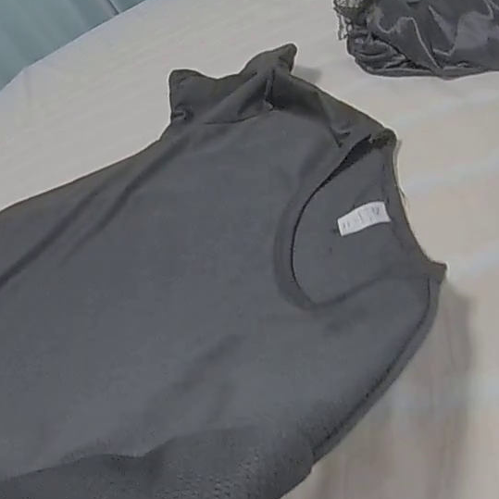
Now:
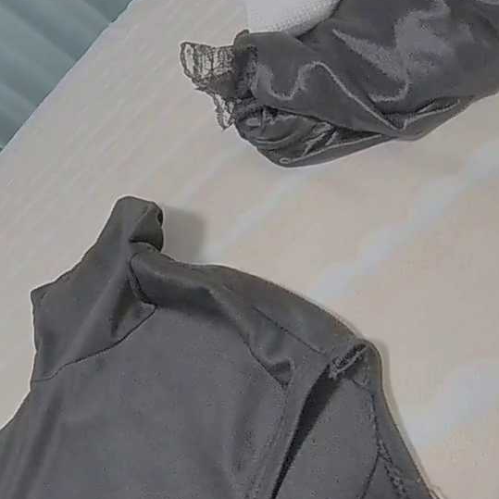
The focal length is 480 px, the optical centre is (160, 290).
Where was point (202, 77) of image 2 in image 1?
[339, 3]
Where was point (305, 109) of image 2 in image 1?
[394, 42]
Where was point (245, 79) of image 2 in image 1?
[365, 13]
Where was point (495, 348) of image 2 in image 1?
[442, 166]
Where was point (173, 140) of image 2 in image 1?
[297, 40]
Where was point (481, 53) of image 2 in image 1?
out of view
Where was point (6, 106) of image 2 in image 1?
out of view
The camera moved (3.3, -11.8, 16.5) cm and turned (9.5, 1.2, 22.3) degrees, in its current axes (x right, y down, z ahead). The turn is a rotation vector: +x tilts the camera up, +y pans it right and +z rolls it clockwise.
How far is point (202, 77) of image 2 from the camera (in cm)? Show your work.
Same point in image 1: (339, 3)
Lens distortion: too large to triangulate
Depth ≈ 29.0 cm
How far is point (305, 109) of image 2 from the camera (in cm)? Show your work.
Same point in image 1: (394, 42)
Lens distortion: too large to triangulate
Depth ≈ 24.4 cm
